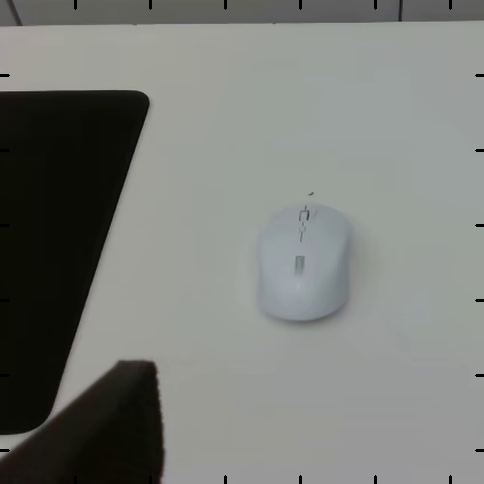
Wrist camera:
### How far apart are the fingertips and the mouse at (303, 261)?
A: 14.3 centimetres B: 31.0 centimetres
B

